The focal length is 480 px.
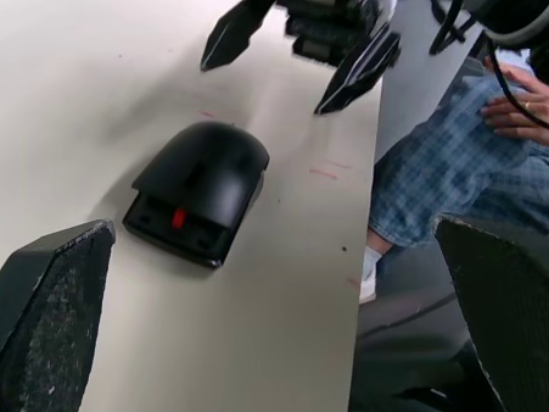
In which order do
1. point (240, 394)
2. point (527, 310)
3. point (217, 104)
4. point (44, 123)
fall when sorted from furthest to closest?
point (217, 104)
point (44, 123)
point (240, 394)
point (527, 310)

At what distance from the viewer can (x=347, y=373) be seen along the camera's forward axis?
0.227 m

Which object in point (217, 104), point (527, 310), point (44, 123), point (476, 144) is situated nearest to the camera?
point (527, 310)

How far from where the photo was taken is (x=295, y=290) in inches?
10.05

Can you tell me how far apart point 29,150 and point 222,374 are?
0.176 m

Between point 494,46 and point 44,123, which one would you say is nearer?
point 44,123

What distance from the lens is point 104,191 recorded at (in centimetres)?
26.8

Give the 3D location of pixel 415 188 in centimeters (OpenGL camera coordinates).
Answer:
(26.4, 3.2, -92.5)

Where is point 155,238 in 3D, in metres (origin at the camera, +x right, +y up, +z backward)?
(-0.060, -0.017, -0.239)

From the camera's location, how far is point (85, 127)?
12.02 inches

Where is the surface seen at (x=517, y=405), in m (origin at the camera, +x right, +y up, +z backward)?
(0.039, -0.032, -0.081)

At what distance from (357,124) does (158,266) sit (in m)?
0.237

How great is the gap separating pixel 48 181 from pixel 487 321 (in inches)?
9.49

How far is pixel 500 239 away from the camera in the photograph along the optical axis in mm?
85

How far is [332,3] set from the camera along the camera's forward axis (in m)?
0.302

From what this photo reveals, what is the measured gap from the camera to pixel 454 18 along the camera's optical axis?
0.353 meters

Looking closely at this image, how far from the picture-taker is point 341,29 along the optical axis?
31.6cm

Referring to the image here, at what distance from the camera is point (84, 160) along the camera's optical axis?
283 millimetres

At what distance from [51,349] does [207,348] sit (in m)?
0.152

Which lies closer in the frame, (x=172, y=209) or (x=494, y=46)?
(x=172, y=209)

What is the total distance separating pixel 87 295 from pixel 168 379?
12.5 cm

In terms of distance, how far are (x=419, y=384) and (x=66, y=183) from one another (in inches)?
14.97

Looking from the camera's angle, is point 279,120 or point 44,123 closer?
point 44,123
